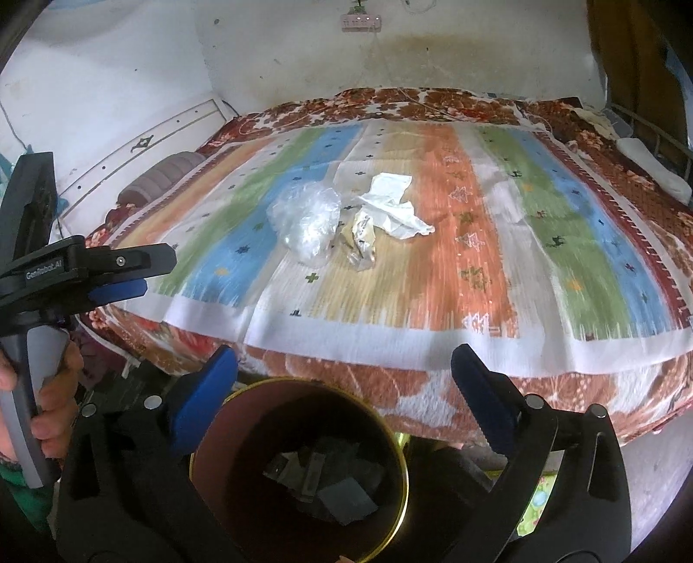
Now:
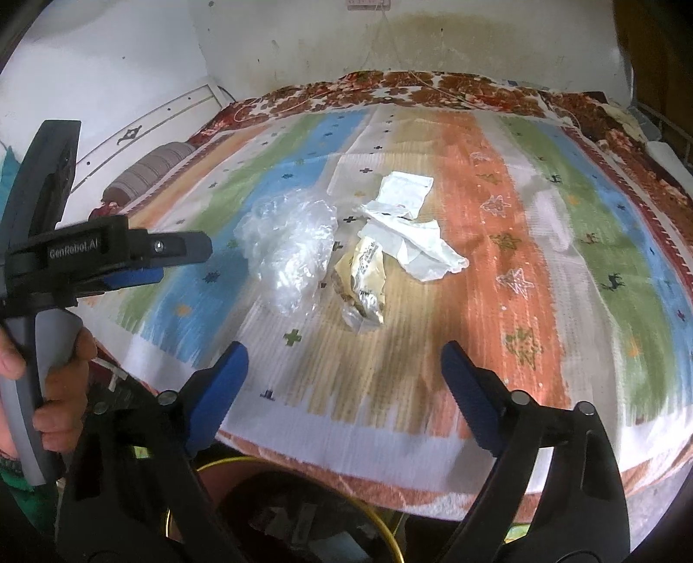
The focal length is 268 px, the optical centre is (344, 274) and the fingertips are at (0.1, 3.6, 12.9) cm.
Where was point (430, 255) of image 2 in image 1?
[407, 225]
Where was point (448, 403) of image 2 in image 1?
[421, 306]
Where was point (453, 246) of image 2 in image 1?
[424, 219]
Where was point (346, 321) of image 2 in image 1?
[350, 261]
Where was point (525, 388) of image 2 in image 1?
[476, 302]
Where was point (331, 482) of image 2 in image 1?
[342, 377]
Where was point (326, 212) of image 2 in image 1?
[334, 196]
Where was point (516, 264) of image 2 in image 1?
[471, 230]
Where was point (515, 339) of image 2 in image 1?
[468, 273]
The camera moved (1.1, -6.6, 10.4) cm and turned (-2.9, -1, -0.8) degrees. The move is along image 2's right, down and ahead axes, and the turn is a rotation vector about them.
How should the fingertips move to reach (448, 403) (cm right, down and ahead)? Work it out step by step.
In image 1: (421, 306)
Lens distortion: too large to triangulate
Depth ≈ 15.6 cm
Right of the camera ≈ 7.0 cm
Down from the camera ≈ 8.8 cm
From the fingertips = (right, down, depth) − fingertips = (7.0, 8.8, 15.6) − (0.1, 3.6, 12.9) = (6.9, 5.2, 2.7) cm
Between the fingers? no
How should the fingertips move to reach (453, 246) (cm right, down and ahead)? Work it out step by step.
In image 1: (424, 219)
Lens distortion: small
Corrected for the turn = (424, 219) rotated by (2.9, 1, 0.8) degrees = (431, 206)
Disparity in y = 206 − 246 = -40 px
Pixels from centre = 206 − 274 = -68 px
Depth = (focal length × move down − pixels from centre × move ahead) ÷ disparity = (268 × (-6.6) − (-68) × 10.4) ÷ (-40) = (-1768.8 − (-707.2)) ÷ (-40) = -1061.6 ÷ (-40) = 26.5 cm
Right of the camera ≈ 11.6 cm
Down from the camera ≈ -2.9 cm
From the fingertips = (right, down, depth) − fingertips = (11.6, -2.9, 26.5) − (0.1, 3.6, 12.9) = (11.5, -6.5, 13.6) cm
Between the fingers? no
